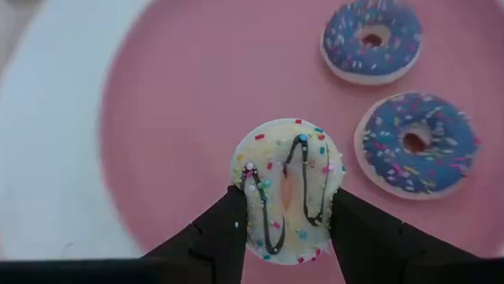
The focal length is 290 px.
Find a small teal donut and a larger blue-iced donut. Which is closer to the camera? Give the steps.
Small teal donut: at (421, 173), depth ≈ 11.5 cm
Larger blue-iced donut: at (372, 36), depth ≈ 13.7 cm
Depths: 11.5 < 13.7
Closer: small teal donut
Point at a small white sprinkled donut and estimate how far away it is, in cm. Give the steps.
Pixel: (287, 168)
Edges: (275, 120), (309, 260)
Apparent span = √((309 - 275)² + (260 - 120)²) = 144 px
Physical span ≈ 5.0 cm
Distance from the camera = focal length × physical span / apparent span = 290 × 5.0 / 144 = 10.1 cm
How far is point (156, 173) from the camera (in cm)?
14.0
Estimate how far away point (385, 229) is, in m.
0.071
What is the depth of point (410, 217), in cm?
11.6
